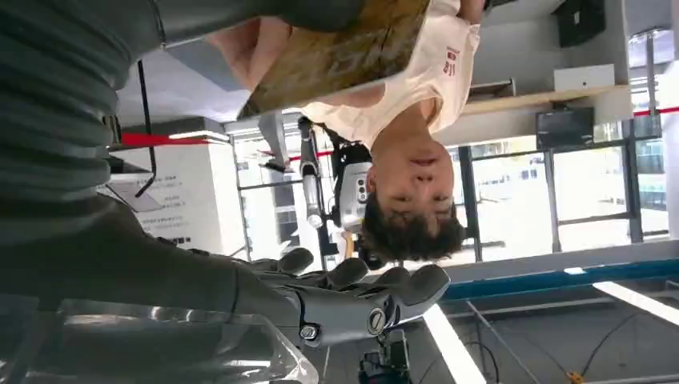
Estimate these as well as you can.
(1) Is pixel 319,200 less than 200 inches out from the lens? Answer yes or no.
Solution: yes
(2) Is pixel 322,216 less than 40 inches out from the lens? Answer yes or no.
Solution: no
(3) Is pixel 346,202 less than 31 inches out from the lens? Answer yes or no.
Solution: no
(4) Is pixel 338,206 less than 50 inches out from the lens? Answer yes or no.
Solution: no
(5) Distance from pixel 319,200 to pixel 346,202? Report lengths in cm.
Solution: approx 14.6 centimetres
